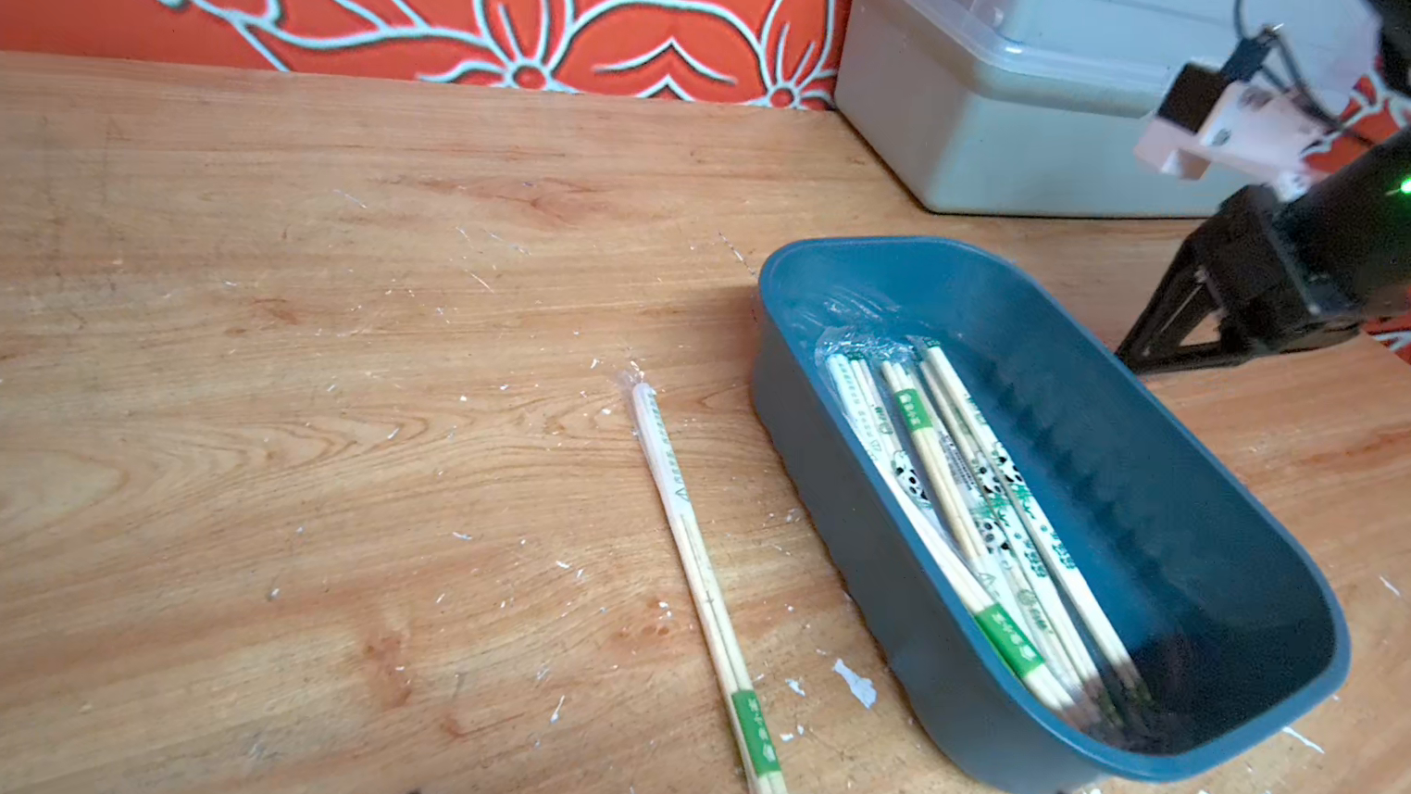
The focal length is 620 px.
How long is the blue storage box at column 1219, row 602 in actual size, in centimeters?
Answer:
25.0
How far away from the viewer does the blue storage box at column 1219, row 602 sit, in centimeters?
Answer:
26.3
